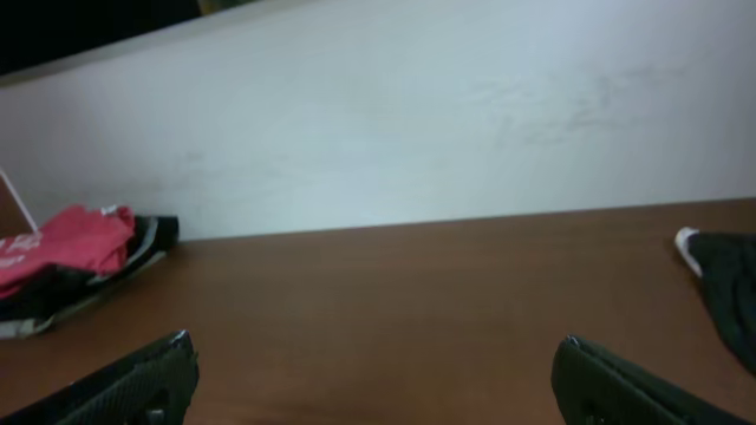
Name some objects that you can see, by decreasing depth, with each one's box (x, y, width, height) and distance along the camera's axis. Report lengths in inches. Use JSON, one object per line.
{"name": "red cloth", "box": [0, 205, 135, 94], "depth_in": 24.9}
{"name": "black cloth", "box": [0, 216, 178, 106], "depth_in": 22.2}
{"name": "black cloth", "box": [687, 233, 69, 142], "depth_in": 14.9}

